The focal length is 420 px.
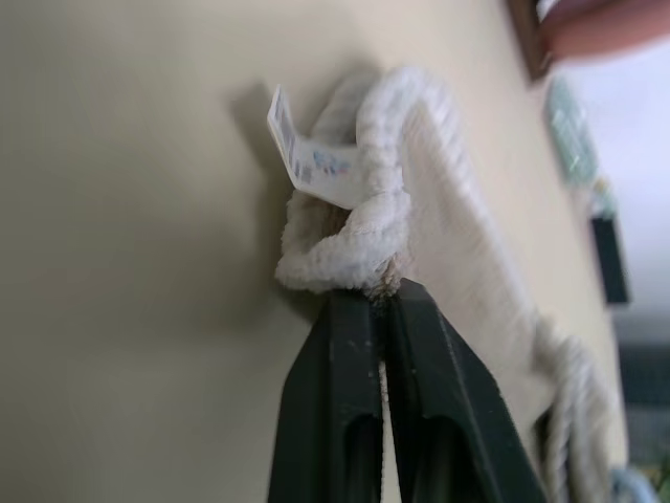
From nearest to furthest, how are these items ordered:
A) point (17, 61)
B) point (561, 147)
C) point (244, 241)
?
point (17, 61) → point (244, 241) → point (561, 147)

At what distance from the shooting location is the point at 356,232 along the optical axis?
0.269 feet

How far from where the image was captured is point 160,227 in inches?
2.97

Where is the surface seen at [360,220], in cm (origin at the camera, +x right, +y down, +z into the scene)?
(0.5, -0.7, 8.5)

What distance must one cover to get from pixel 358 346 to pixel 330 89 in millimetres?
78

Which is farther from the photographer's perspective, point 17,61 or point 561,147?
point 561,147

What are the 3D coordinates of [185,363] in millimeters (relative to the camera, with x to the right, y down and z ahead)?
(-27, 20, 73)

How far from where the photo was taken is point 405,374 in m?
0.06

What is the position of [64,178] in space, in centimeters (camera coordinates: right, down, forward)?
(-4.3, -1.2, 6.5)

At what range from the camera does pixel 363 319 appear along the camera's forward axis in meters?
0.07

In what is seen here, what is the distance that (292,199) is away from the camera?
9.4cm

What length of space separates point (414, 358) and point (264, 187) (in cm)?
5.0

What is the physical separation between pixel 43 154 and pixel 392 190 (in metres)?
0.07

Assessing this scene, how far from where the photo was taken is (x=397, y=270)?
0.08 metres

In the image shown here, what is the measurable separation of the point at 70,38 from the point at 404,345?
7.7 centimetres

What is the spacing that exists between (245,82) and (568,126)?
55.1 cm

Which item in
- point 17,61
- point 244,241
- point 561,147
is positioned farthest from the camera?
point 561,147

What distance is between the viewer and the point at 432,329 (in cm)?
7.0

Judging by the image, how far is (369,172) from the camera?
96 millimetres

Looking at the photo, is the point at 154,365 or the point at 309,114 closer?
the point at 154,365

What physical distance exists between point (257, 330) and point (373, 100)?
72mm

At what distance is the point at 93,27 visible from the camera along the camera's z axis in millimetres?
72

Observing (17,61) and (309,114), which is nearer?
(17,61)
